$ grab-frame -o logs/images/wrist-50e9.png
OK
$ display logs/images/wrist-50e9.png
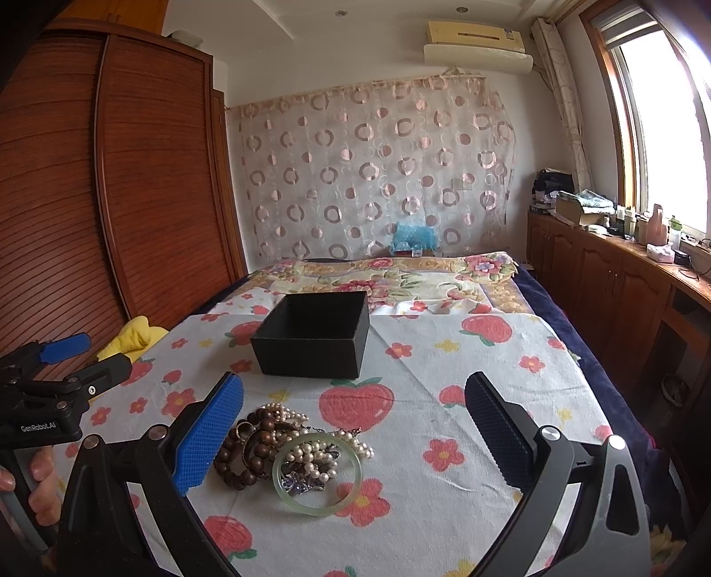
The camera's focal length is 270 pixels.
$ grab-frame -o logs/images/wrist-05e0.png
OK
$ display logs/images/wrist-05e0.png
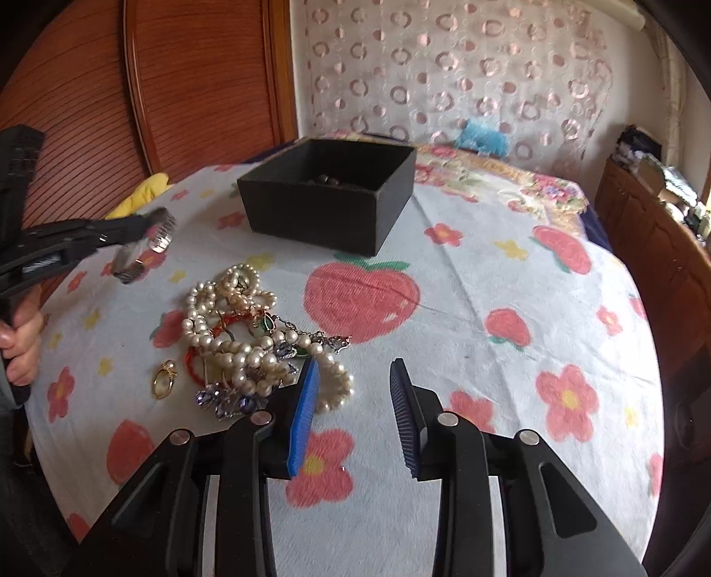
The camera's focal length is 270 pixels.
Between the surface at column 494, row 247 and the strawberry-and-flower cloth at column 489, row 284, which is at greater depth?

the surface at column 494, row 247

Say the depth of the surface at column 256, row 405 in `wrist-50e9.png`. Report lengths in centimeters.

28 cm

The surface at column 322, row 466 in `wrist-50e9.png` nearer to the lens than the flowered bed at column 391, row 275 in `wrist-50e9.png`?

yes

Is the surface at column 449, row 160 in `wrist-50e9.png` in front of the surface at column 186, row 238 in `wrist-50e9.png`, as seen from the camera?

no

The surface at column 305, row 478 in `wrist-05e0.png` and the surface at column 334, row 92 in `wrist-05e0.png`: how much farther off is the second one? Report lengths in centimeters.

159 cm

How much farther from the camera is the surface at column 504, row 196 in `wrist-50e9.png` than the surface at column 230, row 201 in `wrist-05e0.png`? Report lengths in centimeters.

151 cm

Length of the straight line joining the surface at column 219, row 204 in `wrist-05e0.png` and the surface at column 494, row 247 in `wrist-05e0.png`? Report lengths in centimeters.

31 cm

